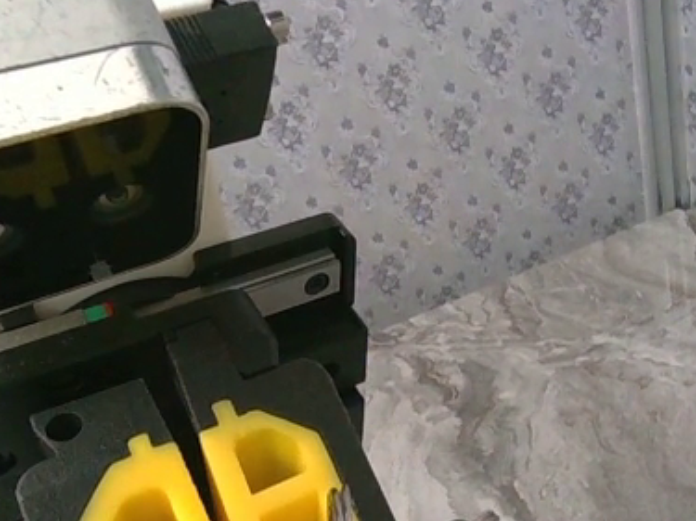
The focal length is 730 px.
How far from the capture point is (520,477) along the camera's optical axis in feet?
1.733

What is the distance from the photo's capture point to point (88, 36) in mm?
86

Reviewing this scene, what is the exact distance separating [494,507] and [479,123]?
0.432 m

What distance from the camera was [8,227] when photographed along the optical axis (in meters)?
0.092

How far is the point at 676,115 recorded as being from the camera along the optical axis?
2.725ft

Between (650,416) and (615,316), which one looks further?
(615,316)

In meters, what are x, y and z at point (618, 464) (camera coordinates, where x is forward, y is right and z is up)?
(0.514, 0.195, -0.147)

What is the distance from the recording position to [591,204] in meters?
0.871

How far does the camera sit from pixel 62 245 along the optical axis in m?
0.101

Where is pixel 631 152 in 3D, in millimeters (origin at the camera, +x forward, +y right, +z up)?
(864, 334, 126)

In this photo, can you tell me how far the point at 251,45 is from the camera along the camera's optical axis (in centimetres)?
9.8

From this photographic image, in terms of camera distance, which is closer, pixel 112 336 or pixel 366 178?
pixel 112 336

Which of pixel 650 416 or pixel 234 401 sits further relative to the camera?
pixel 650 416

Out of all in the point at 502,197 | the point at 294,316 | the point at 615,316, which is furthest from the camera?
the point at 502,197

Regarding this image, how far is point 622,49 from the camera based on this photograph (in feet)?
2.670

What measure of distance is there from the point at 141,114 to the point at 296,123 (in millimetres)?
658

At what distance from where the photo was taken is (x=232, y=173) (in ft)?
2.391

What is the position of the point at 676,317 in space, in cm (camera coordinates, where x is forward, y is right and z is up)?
(65.0, 29.5, -5.2)

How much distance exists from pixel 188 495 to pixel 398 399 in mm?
550

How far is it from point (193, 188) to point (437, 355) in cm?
61.6

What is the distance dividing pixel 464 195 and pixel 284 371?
704 millimetres

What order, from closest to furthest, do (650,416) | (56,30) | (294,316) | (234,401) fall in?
(56,30) < (234,401) < (294,316) < (650,416)
